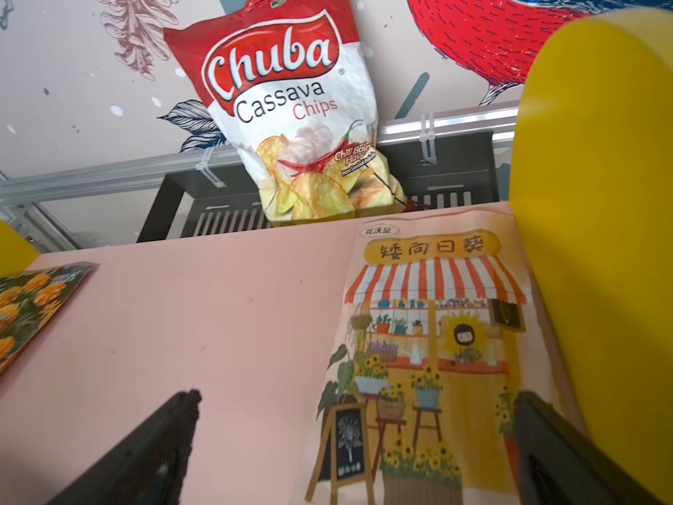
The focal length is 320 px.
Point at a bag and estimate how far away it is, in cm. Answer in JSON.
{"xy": [271, 61], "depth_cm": 29.4}
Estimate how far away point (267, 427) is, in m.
0.164
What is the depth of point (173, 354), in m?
0.212
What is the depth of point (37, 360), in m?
0.241
